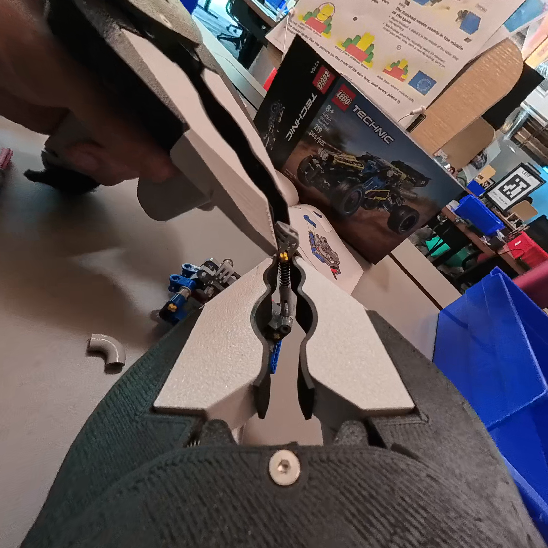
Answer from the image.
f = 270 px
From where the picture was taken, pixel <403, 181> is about 0.321 m away.
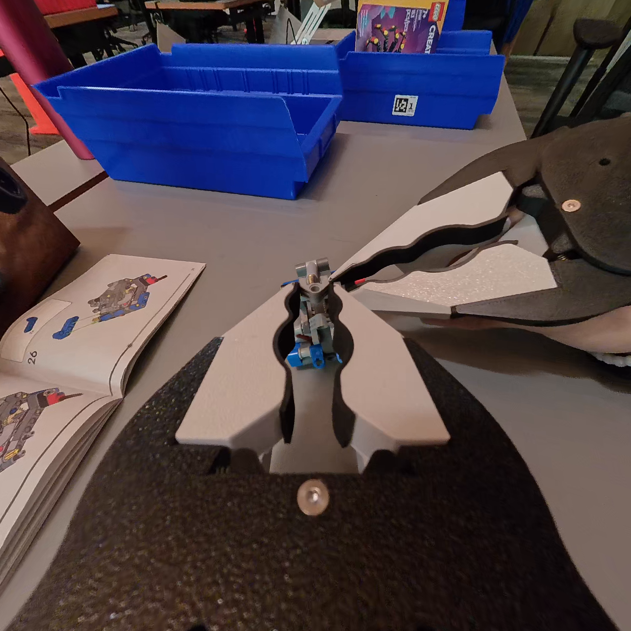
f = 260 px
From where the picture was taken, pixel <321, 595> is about 0.039 m away.
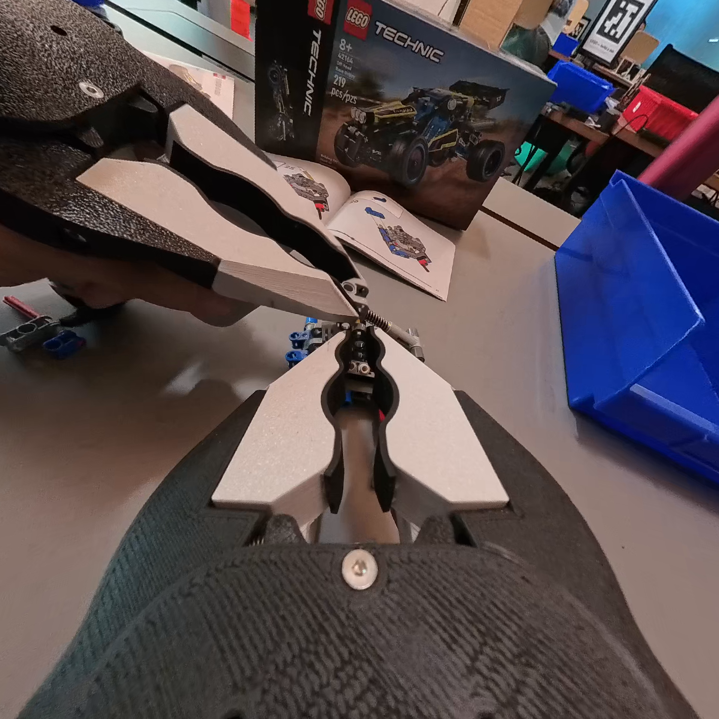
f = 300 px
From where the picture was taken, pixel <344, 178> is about 0.335 m away.
